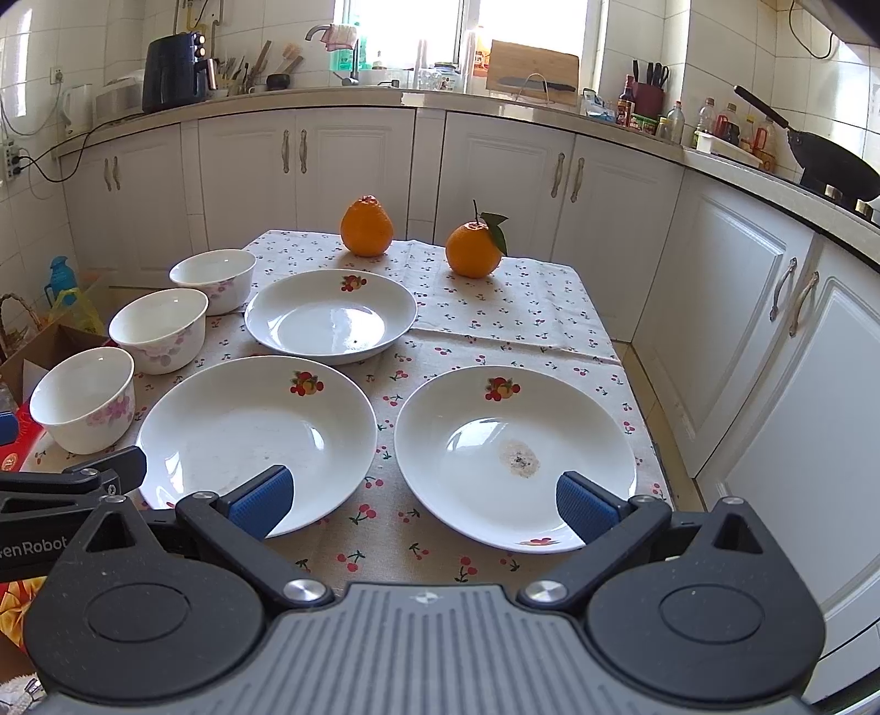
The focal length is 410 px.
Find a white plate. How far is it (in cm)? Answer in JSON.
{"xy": [246, 416], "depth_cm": 31.0}
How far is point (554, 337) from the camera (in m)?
0.462
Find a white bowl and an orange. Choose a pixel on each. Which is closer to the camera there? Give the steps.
White bowl: at (83, 400), depth ≈ 27.7 cm
Orange: at (368, 232), depth ≈ 57.2 cm
Compare the depths: 27.7 < 57.2
Closer to the camera: white bowl
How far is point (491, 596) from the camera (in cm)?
5.4
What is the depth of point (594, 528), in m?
0.098
